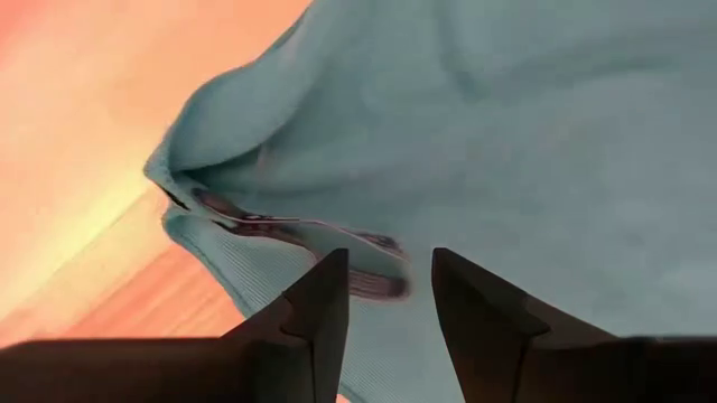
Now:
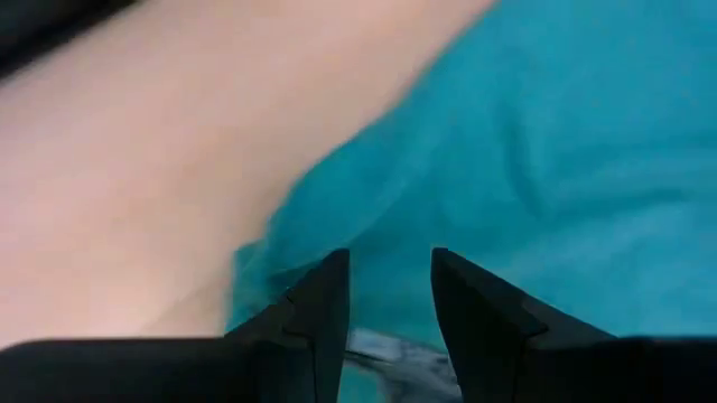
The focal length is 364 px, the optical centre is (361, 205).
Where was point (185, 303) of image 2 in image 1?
[129, 213]
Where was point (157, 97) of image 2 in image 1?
[78, 23]
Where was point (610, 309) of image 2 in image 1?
[565, 202]
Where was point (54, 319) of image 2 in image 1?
[23, 231]
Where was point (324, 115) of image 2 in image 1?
[237, 22]
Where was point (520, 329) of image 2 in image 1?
on the gripper
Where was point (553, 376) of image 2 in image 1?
on the gripper
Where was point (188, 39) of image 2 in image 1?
out of view
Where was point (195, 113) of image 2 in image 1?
[115, 35]
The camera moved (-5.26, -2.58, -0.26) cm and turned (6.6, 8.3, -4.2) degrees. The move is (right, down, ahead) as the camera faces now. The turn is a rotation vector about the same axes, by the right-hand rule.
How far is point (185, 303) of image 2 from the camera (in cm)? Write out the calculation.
In image 1: (129, 213)
Lens distortion: small
Without the rotation = (129, 213) rotated by (-6.6, -8.3, 4.2) degrees = (43, 237)
Disparity in x = 43 - 185 = -142 px
Pixels from centre = 43 - 361 = -318 px
Depth = (focal length · move right - pixels from centre · move ahead) / disparity = (364 · (-5.26) - (-318) · (-0.26)) / (-142) = (-1914.64 - 82.68) / (-142) = -1997.32 / (-142) = 14.1 cm
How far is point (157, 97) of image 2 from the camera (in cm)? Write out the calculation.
In image 1: (78, 23)
Lens distortion: small
Without the rotation = (78, 23) rotated by (-6.6, -8.3, 4.2) degrees = (17, 30)
Disparity in x = 17 - 157 = -140 px
Pixels from centre = 17 - 361 = -344 px
Depth = (focal length · move right - pixels from centre · move ahead) / disparity = (364 · (-5.26) - (-344) · (-0.26)) / (-140) = (-1914.64 - 89.44) / (-140) = -2004.08 / (-140) = 14.3 cm
